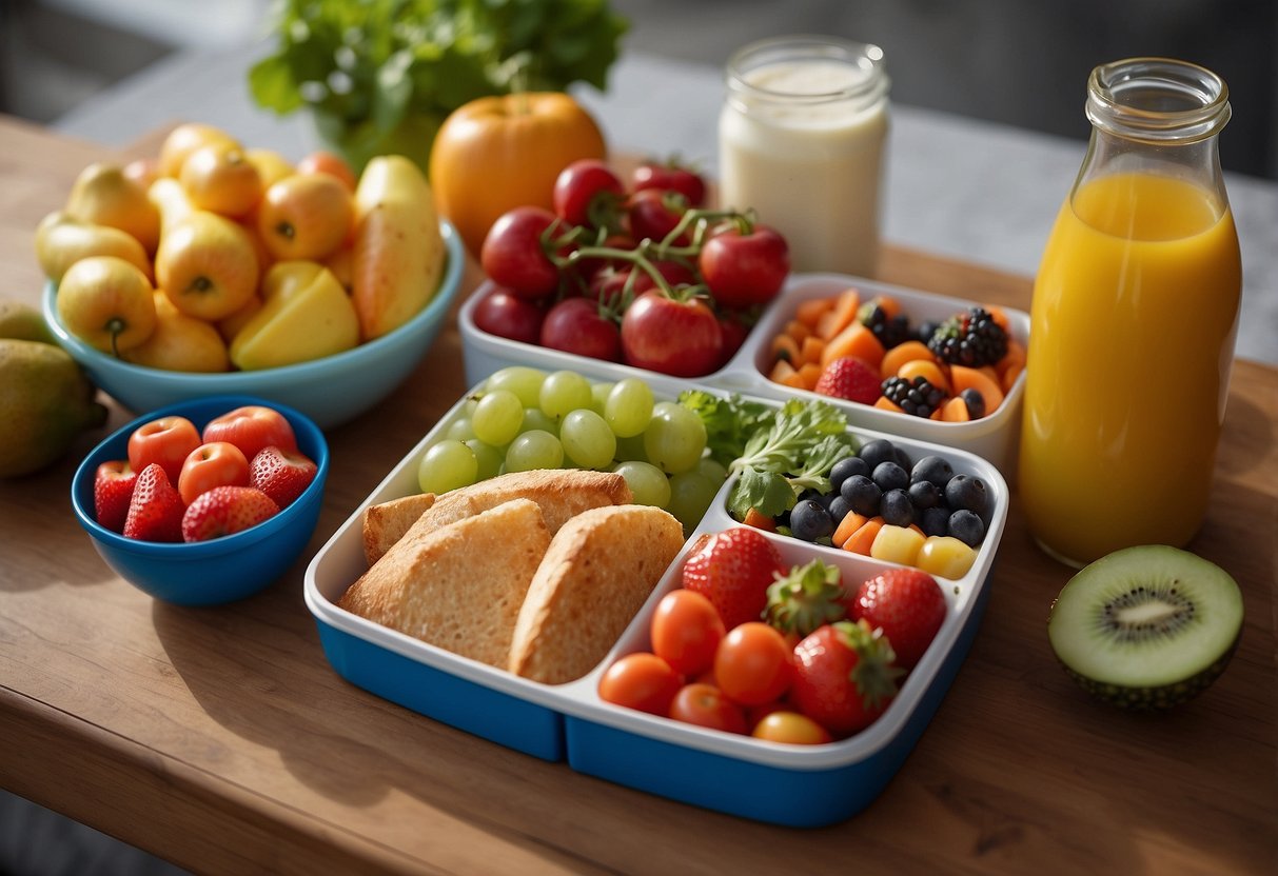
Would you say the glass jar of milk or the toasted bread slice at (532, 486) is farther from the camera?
the glass jar of milk
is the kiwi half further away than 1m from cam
nope
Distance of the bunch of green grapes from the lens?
0.731m
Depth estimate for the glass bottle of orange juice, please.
0.680m
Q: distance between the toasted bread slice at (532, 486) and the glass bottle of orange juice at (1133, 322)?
0.215m
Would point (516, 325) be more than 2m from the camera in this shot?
nope
